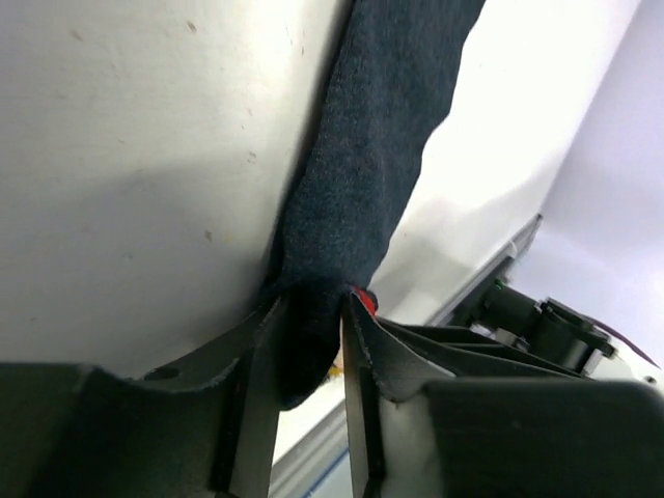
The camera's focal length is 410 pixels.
Input: Order pixel (239, 104) and pixel (601, 194) by distance to the camera: which is closest? Return JSON.
Output: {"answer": "pixel (239, 104)"}
Input: Is pixel (322, 254) farther from the camera than pixel (370, 361), or is it the other way around? Return JSON.
Output: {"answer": "pixel (322, 254)"}
Input: How far does pixel (601, 194) sit from pixel (370, 361) (inches)? Return JSON.
Output: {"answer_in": 28.6}
Input: Please report the distance between the lens and pixel (245, 21). Use inches. Return JSON.
Output: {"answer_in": 3.6}
Input: Need depth of pixel (128, 128) from the camera. Use inches. Return JSON.
Output: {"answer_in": 3.2}
Input: Looking at this photo, what's the depth of pixel (180, 127) (inches)? Return JSON.
Output: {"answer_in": 3.6}
